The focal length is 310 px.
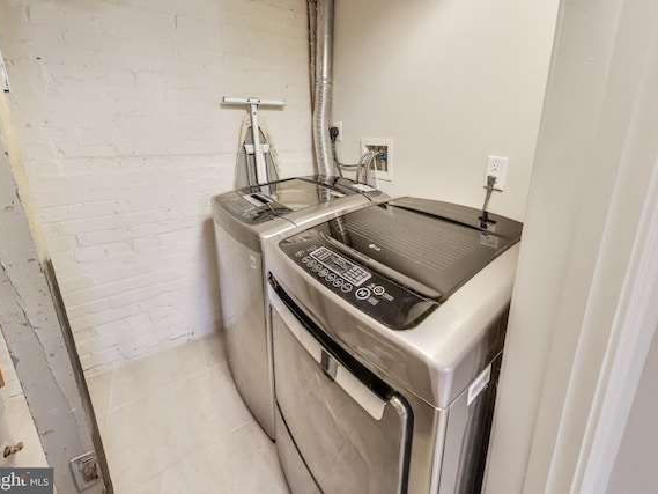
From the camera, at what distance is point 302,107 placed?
192cm

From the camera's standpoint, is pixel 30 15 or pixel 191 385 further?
pixel 191 385

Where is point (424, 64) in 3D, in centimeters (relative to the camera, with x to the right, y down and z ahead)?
(41, -77, 130)

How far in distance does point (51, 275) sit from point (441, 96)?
4.64 feet

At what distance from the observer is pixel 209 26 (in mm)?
1548

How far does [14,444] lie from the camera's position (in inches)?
47.7

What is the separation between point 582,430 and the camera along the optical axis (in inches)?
17.5

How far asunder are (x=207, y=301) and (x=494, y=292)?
176 cm

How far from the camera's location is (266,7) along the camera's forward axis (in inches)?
65.2

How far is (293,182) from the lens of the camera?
5.69 ft

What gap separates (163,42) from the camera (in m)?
1.48

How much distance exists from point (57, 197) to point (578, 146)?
185 centimetres

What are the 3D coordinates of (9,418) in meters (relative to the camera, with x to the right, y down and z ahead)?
(-1.46, 0.79, 1.52)

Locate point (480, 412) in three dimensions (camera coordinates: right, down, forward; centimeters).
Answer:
(31, 34, 63)

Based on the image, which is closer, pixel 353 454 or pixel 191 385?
pixel 353 454

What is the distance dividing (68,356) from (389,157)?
1.41m

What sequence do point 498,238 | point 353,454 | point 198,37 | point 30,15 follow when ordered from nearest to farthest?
point 353,454 → point 498,238 → point 30,15 → point 198,37

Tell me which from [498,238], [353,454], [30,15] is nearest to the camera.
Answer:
[353,454]

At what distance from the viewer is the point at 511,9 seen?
98 cm

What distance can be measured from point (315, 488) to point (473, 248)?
847 millimetres

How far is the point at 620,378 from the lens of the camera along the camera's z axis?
424mm

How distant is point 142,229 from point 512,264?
168 cm

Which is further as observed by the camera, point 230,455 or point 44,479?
point 230,455
